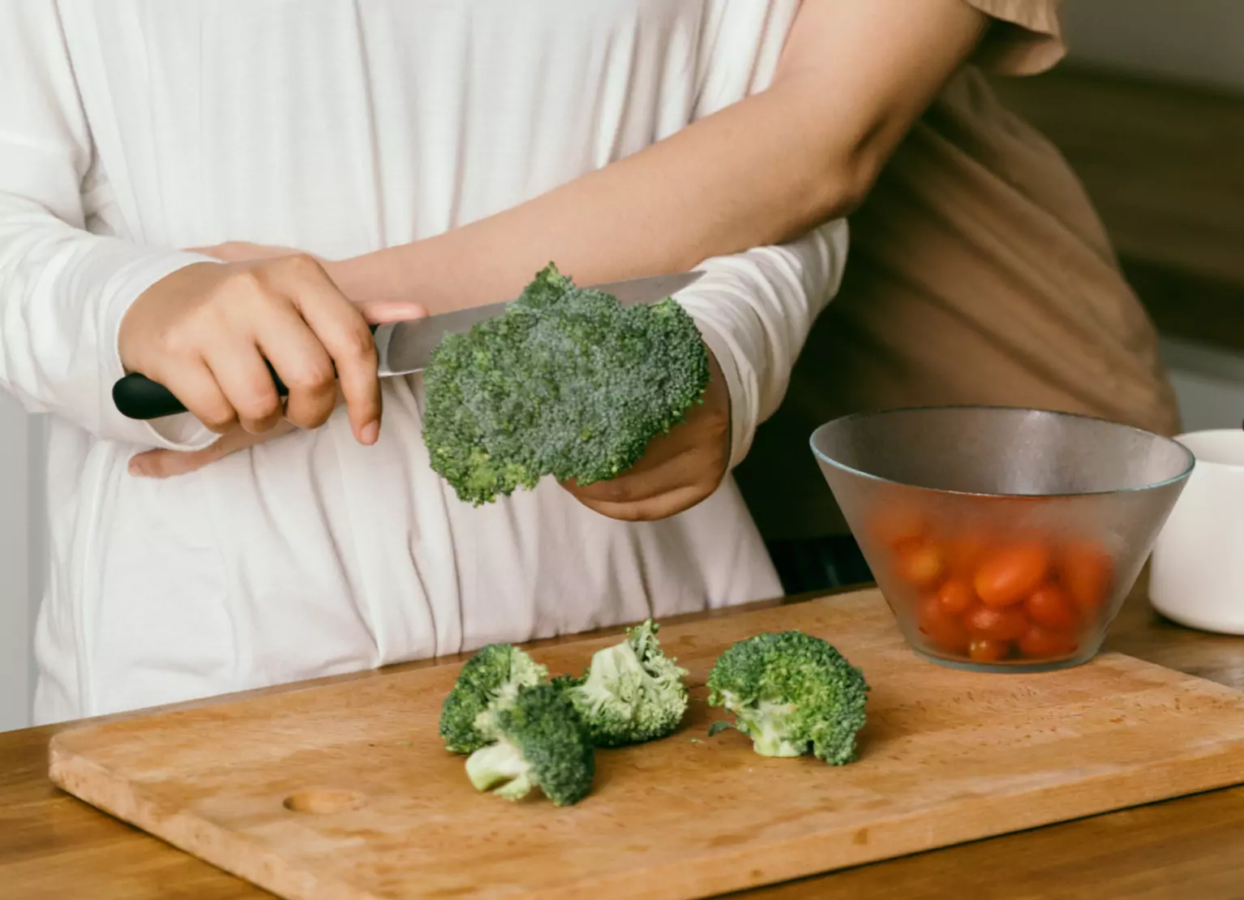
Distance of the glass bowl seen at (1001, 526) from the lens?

around 1.210 m

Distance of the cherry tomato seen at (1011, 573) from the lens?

around 1.217 m

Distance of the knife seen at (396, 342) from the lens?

around 1.217 m

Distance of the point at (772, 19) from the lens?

around 1.370 m

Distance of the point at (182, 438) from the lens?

around 1.272 m

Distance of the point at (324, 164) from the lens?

around 1.312 m

